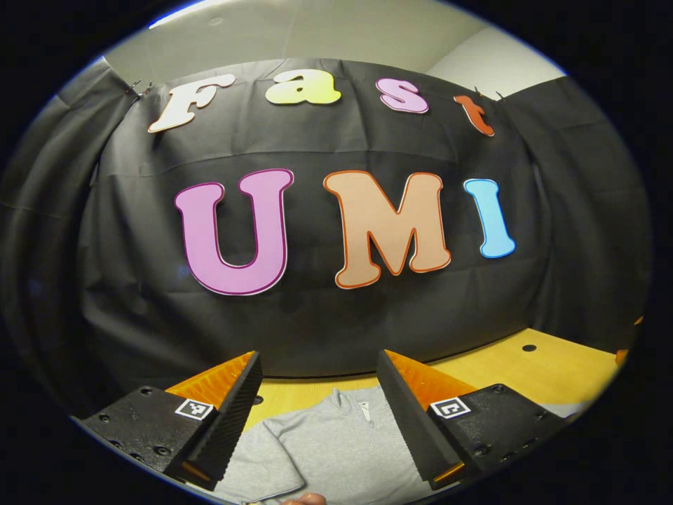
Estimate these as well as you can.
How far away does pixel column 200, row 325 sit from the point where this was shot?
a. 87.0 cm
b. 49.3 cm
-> b
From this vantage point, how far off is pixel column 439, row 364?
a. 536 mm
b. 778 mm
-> a
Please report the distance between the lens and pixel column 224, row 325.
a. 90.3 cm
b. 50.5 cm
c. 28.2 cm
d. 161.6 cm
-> b
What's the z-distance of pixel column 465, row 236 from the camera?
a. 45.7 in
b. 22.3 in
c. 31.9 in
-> b
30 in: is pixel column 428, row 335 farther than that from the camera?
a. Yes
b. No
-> b
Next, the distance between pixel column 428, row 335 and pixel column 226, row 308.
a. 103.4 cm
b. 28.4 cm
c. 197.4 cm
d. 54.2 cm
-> d
